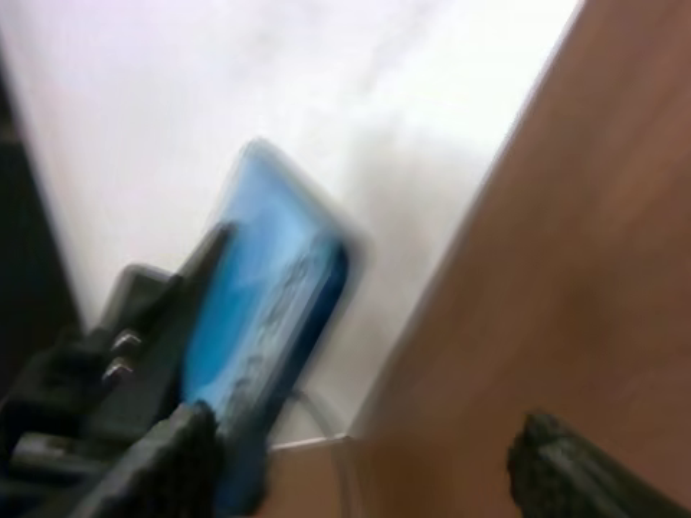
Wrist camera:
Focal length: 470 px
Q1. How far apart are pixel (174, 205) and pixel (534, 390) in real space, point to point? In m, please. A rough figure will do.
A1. 0.36 metres

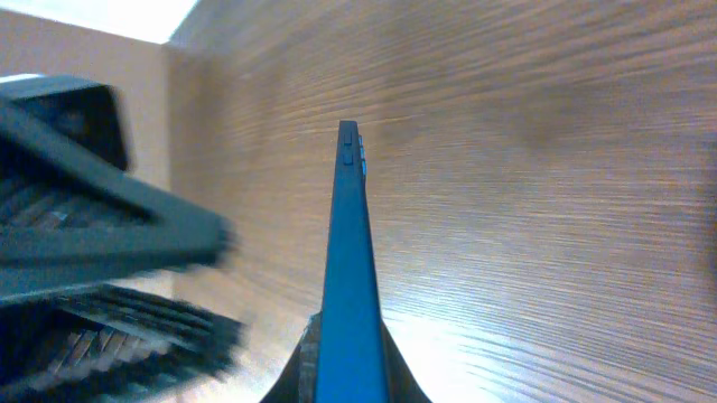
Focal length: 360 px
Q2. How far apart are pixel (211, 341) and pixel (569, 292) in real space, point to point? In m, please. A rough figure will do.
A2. 0.16 metres

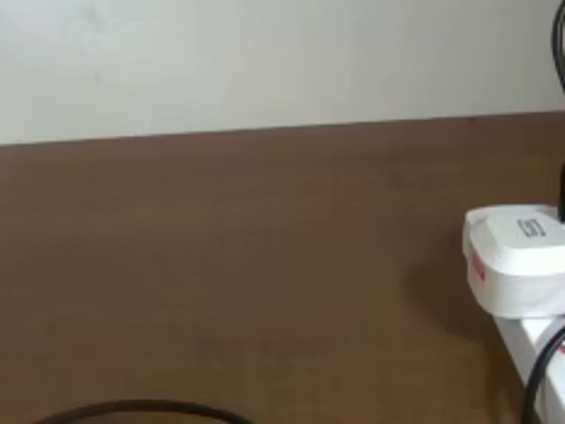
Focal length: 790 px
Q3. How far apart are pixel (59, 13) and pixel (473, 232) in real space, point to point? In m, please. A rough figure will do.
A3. 0.36 metres

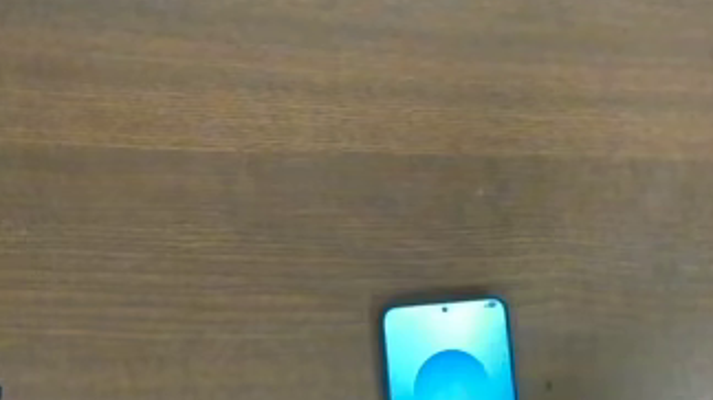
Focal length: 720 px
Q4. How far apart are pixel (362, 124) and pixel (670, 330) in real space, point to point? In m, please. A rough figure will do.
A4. 0.23 metres

